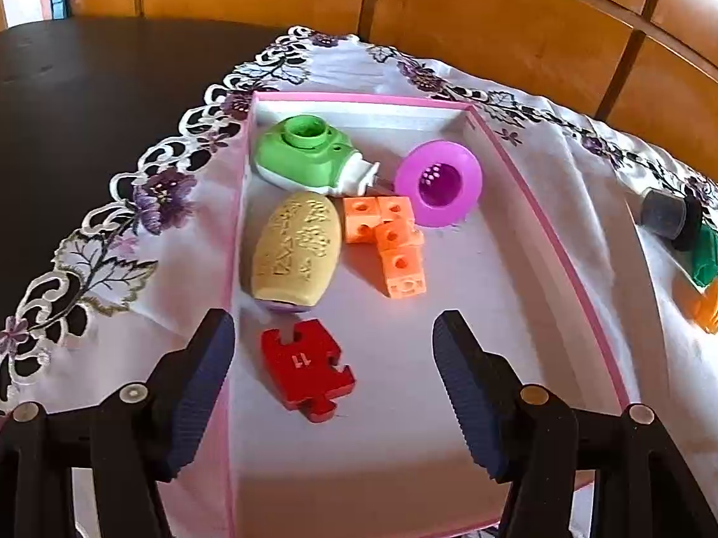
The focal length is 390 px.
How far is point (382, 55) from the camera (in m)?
0.432
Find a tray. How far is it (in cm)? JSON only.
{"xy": [386, 475], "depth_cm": 13.8}
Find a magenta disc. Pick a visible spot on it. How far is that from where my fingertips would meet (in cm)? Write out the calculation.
Where the fingertips would meet: at (331, 314), depth ≈ 13.1 cm
Magenta disc: at (439, 177), depth ≈ 23.8 cm
Forward = object depth - fingertip depth = 23.8 - 13.1 = 10.7 cm
Right of the fingertips ≈ 6.7 cm
Down from the fingertips ≈ -5.7 cm
Total distance = sqrt(forward^2 + right^2 + down^2) = sqrt(10.7^2 + 6.7^2 + (-5.7)^2) = 13.9 cm
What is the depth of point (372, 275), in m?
0.213
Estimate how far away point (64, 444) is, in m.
0.057
